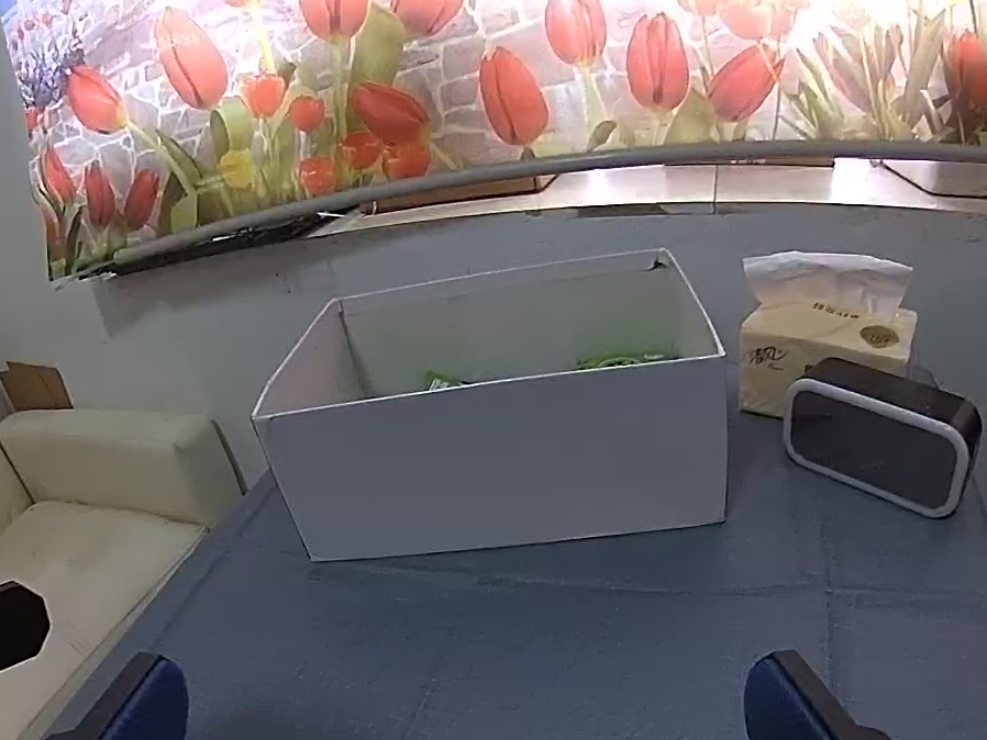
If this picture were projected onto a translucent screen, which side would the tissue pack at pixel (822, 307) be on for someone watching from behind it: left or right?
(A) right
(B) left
(B) left
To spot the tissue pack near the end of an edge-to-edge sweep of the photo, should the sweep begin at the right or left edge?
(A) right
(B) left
(B) left
